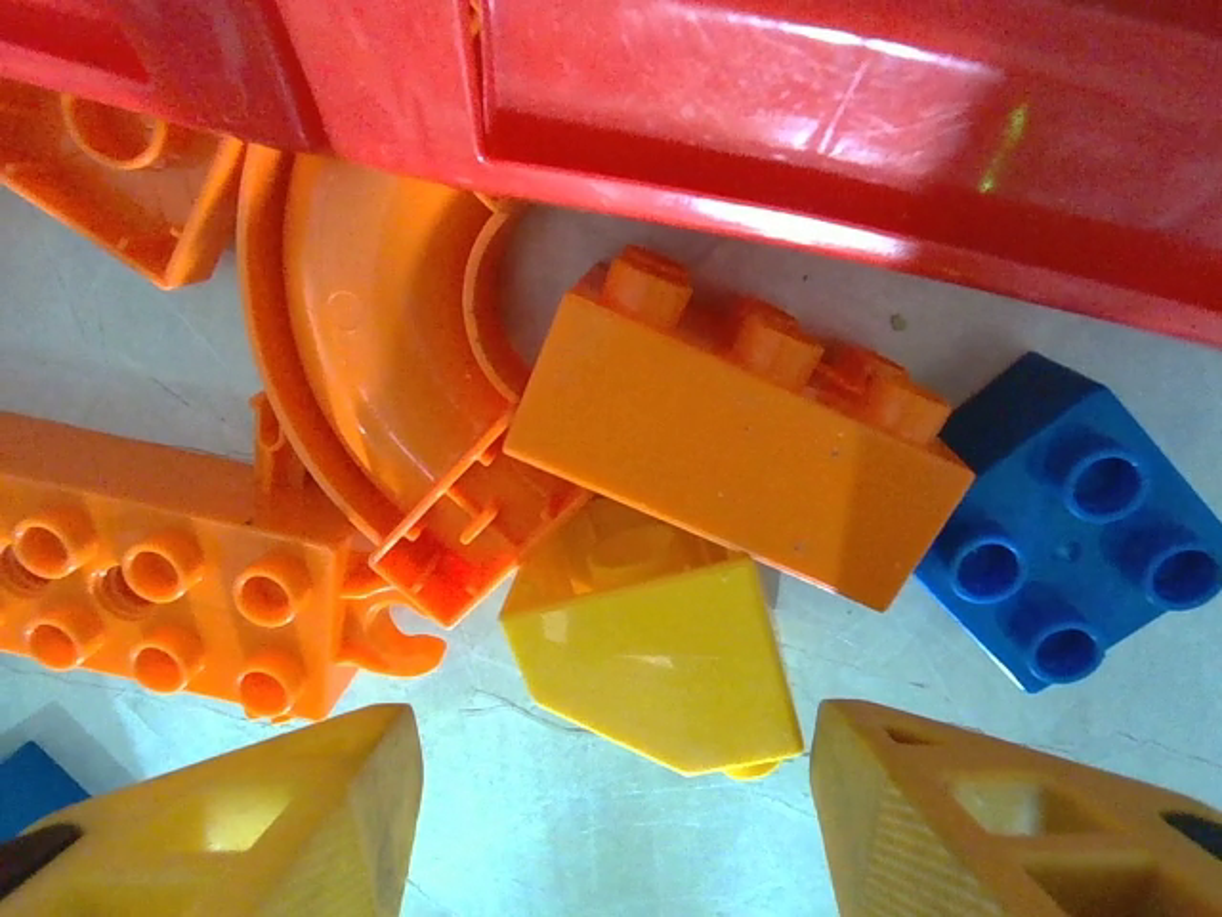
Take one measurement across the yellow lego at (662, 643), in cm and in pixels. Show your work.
True span ≈ 3.6 cm
Edges: (516, 582), (789, 696)
Span in pixels = √((789 - 516)² + (696 - 582)²) = 296 px
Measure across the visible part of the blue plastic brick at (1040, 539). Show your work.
True span ≈ 3.1 cm
Edges: (952, 614), (1154, 445)
Span in pixels = √((1154 - 952)² + (614 - 445)²) = 263 px
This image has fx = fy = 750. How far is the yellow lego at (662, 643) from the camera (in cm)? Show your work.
Distance = focal length · true span / span in pixels = 750 · 3.6 / 296 = 9.1 cm
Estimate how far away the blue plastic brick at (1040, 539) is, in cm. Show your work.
Distance = focal length · true span / span in pixels = 750 · 3.1 / 263 = 8.8 cm
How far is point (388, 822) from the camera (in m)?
0.081
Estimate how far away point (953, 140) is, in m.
0.060
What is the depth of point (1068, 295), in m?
0.067
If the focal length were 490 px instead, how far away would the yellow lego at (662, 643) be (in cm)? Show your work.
Distance = focal length · true span / span in pixels = 490 · 3.6 / 296 = 6.0 cm
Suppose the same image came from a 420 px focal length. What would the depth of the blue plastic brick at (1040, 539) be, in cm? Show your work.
Distance = focal length · true span / span in pixels = 420 · 3.1 / 263 = 5.0 cm
